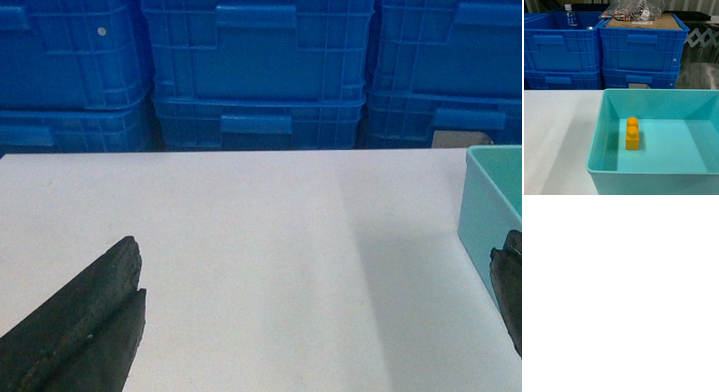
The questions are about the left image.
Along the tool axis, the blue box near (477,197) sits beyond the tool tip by 0.25 m.
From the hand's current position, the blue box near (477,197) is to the right.
